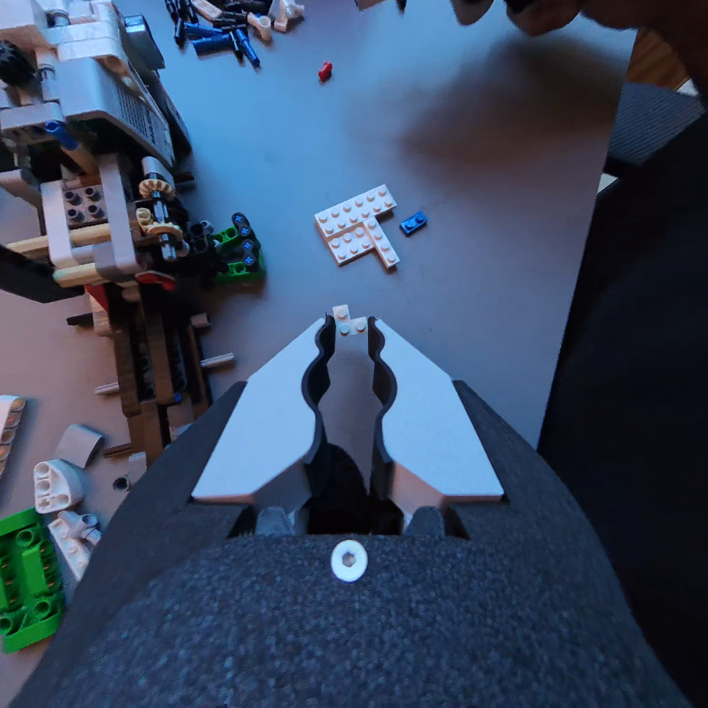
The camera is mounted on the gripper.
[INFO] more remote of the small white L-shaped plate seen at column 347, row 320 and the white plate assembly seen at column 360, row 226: white plate assembly
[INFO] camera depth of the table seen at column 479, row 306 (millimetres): 181
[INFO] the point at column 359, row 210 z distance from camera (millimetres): 178
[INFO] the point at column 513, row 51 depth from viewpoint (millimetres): 213
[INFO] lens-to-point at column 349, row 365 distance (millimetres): 169
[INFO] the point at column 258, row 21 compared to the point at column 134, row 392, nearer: point at column 134, row 392
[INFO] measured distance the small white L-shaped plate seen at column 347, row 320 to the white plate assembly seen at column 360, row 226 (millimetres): 68
